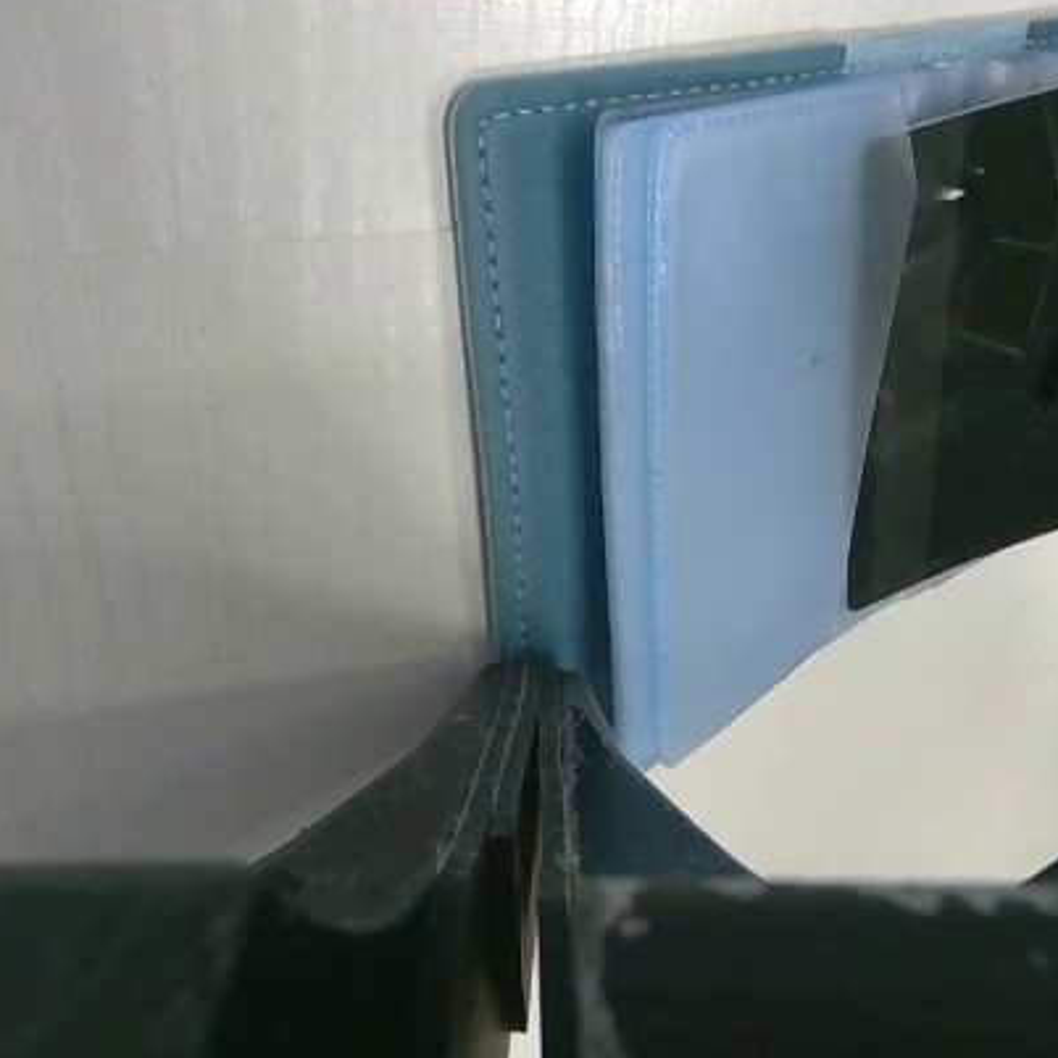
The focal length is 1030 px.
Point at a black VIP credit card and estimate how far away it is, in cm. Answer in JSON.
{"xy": [1032, 182], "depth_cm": 15.6}
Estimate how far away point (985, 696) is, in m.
0.253
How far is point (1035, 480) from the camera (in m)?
0.190
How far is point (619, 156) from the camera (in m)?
0.112
